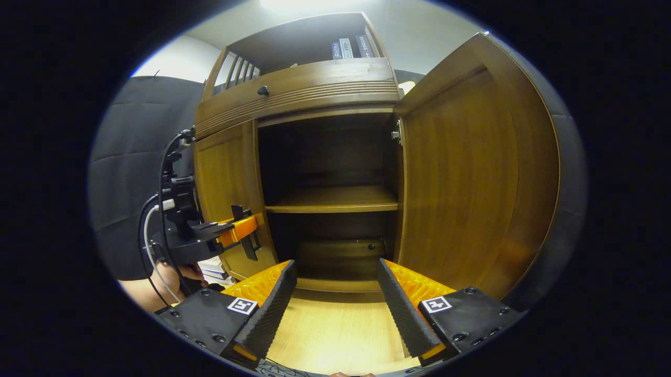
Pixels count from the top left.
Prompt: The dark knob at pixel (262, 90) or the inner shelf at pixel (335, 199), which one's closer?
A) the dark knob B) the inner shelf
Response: A

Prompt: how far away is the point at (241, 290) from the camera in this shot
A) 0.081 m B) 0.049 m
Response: A

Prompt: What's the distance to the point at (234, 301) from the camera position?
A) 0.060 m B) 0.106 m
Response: A

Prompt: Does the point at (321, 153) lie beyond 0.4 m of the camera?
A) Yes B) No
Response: A

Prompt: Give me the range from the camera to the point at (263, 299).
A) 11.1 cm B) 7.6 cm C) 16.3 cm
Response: B

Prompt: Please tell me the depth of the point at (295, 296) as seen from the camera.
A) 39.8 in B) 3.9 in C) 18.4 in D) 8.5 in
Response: C

